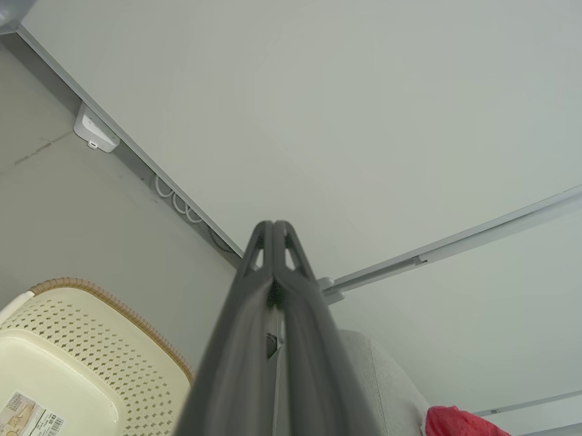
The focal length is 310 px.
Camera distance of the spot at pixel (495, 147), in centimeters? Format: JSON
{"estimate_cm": 66.0}

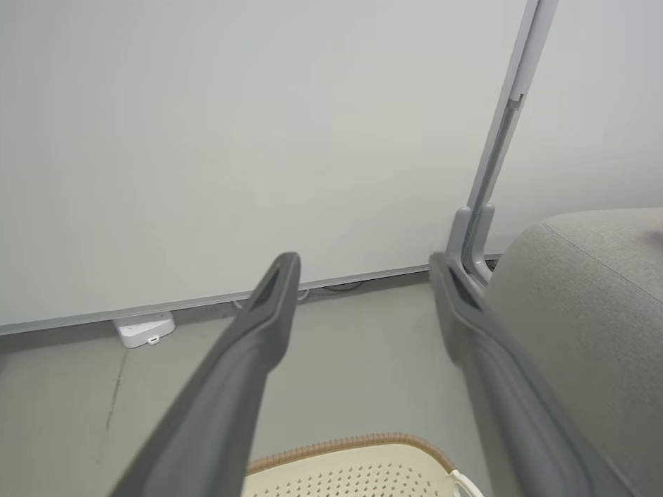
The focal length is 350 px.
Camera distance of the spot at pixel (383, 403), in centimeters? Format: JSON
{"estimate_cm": 62.3}

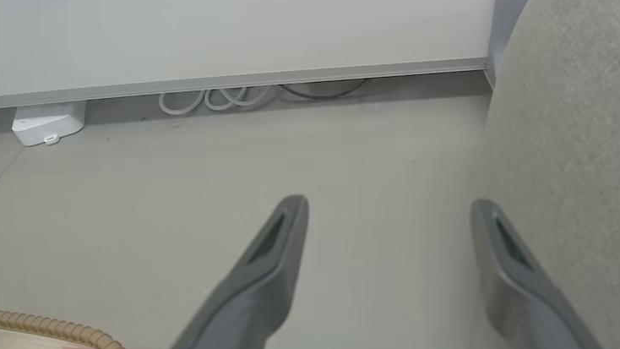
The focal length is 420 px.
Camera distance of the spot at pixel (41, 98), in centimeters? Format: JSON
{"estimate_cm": 67.7}

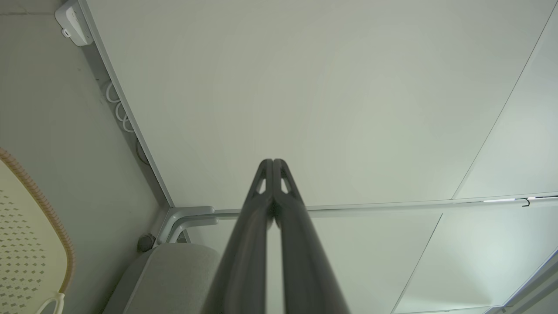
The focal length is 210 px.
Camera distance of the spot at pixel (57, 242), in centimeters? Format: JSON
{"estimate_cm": 34.3}

